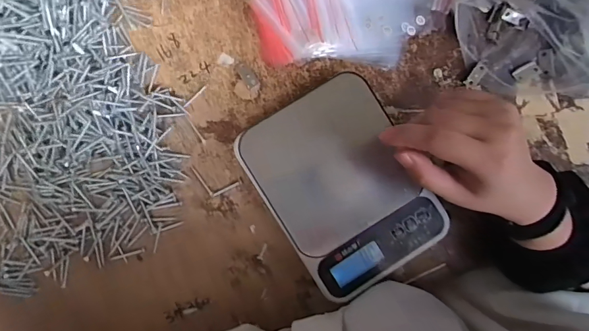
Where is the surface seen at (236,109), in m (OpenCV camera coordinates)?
(-0.059, -0.057, 0.420)

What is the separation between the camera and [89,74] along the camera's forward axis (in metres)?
0.40

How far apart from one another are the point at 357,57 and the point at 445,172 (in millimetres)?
177

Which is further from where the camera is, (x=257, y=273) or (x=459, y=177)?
(x=257, y=273)

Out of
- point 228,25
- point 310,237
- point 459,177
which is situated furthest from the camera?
point 228,25

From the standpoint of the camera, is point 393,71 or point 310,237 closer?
point 310,237

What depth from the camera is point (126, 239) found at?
1.325 ft

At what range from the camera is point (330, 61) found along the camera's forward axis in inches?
16.79

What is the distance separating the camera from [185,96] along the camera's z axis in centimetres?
41.4

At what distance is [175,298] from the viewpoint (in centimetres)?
40.9

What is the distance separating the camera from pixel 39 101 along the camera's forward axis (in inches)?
15.51

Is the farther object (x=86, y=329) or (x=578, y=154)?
(x=578, y=154)

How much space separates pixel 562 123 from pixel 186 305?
0.44m

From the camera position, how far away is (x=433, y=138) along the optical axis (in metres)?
0.28

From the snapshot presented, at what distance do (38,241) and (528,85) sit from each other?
0.53 metres

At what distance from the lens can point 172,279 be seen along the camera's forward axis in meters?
0.41

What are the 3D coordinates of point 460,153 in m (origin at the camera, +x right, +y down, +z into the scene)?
(0.109, -0.008, 0.269)

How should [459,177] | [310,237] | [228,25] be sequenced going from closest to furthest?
[459,177], [310,237], [228,25]

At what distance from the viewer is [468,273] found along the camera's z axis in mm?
417

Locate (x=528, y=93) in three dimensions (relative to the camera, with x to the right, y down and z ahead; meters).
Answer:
(0.250, -0.077, 0.438)

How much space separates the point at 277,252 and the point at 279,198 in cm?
6.4

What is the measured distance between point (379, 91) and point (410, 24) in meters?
0.08

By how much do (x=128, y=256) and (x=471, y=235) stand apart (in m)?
0.34
